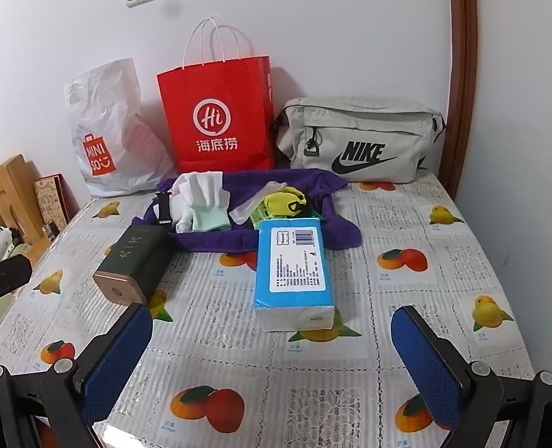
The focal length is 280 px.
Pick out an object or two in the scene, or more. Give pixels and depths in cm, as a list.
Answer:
- blue tissue pack [294, 271]: 33.6 cm
- dark green box [132, 264]: 35.6 cm
- mint sock [207, 221]: 49.8 cm
- purple cloth [221, 239]: 44.1 cm

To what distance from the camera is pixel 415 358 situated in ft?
0.285

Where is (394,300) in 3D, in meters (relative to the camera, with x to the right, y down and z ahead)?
(0.163, 0.105, 0.354)

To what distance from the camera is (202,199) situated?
0.510 meters

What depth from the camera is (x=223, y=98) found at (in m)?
0.542

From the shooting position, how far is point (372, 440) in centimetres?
21.3

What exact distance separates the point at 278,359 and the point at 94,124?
587 millimetres

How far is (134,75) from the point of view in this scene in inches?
20.19

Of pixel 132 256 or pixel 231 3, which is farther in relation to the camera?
pixel 231 3

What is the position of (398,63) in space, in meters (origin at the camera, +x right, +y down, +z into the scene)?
(0.307, -0.401, 0.575)

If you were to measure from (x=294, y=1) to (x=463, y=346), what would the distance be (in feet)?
2.429

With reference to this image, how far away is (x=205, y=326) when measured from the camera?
0.345 meters

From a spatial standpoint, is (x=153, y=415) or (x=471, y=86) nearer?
(x=153, y=415)

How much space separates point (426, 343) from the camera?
81 mm

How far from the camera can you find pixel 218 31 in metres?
0.557

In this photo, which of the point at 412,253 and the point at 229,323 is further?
the point at 412,253

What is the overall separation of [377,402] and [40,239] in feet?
3.989

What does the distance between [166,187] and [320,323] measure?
1.449ft
